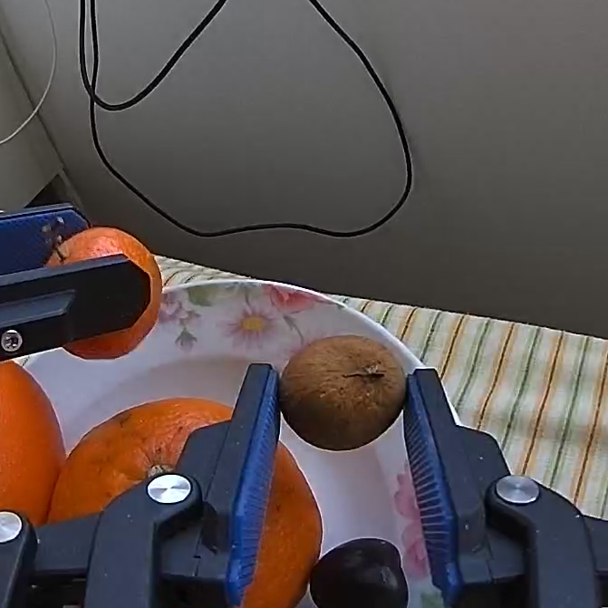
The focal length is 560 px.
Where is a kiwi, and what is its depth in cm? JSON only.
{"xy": [344, 388], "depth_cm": 10.9}
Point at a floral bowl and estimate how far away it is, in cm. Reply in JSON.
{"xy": [219, 326], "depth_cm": 19.6}
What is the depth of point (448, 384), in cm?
18.8
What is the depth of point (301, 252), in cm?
51.5
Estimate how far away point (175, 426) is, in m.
0.129
